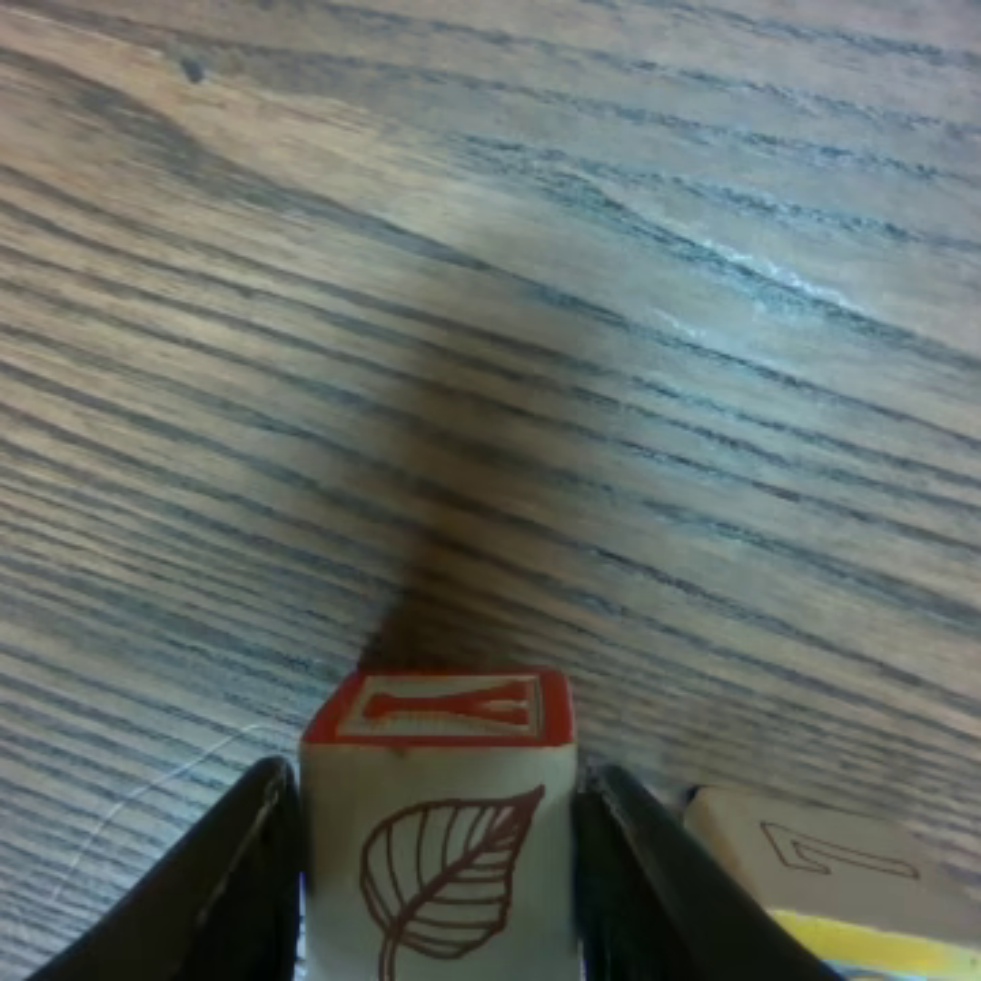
- As viewed from the wrist camera, by how much is the block at pixel 437,750 above or below the gripper's line (centimeters)?
- up: 1.2 cm
